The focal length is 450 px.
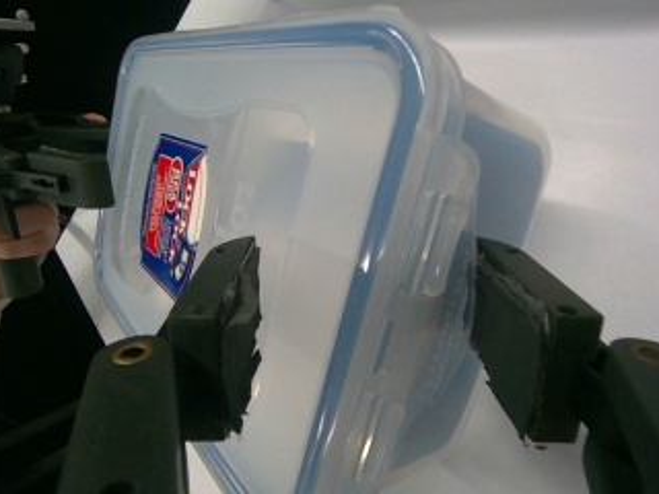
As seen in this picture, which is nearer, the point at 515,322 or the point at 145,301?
the point at 515,322

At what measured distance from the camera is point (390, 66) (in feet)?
0.266

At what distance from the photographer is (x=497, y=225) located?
0.116 m

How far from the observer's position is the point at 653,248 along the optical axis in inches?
5.04

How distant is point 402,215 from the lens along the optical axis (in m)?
0.077

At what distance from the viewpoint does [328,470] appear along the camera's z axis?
0.084 meters

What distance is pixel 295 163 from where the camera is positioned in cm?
10.7

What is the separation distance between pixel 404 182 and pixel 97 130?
0.788 ft

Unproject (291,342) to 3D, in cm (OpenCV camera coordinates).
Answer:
(-0.9, 2.1, 10.0)

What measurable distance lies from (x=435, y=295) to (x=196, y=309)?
45mm

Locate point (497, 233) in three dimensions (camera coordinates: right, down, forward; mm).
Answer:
(44, -3, 117)

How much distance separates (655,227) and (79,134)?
0.904ft

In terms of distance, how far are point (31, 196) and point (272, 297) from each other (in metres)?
0.174

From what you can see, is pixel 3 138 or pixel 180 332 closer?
pixel 180 332

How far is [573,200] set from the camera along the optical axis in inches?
5.81

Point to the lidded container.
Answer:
(301, 206)

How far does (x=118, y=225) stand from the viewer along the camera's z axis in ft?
0.743

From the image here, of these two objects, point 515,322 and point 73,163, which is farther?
point 73,163
